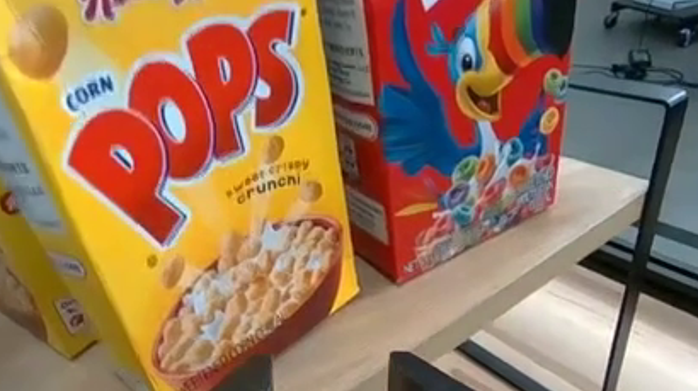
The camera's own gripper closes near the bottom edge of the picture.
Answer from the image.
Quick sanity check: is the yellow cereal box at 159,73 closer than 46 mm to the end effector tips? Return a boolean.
false
